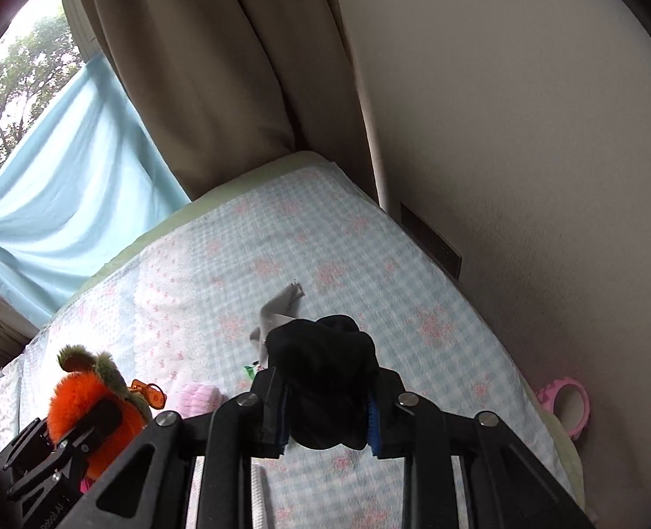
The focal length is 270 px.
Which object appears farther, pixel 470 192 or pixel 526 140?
pixel 470 192

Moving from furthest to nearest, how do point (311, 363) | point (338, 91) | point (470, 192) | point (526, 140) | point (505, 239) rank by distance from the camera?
1. point (338, 91)
2. point (470, 192)
3. point (505, 239)
4. point (526, 140)
5. point (311, 363)

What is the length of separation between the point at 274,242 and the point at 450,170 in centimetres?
37.0

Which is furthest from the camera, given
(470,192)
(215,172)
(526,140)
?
(215,172)

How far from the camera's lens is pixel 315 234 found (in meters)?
0.472

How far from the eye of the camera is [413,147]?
1.801 feet

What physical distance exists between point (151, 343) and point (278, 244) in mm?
318

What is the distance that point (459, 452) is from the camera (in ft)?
0.199

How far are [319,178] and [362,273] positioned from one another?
28.1 cm

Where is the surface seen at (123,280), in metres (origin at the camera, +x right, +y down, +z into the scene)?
(-0.541, 0.032, 0.573)

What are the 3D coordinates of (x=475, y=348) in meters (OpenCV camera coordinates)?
(0.181, 0.099, 0.276)

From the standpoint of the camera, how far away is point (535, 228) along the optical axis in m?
0.318

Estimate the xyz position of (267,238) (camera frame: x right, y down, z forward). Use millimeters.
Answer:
(-109, -51, 500)

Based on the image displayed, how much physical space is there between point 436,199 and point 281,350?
576 millimetres

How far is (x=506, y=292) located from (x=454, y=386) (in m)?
0.299

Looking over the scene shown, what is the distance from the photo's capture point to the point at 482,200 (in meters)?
0.421

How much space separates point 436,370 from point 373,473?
5.57 inches

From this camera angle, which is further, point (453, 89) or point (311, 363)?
point (453, 89)

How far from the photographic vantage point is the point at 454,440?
6.1cm

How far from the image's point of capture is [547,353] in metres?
0.359

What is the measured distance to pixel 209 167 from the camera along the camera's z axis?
696mm

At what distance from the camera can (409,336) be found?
31.8 centimetres

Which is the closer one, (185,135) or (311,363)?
(311,363)
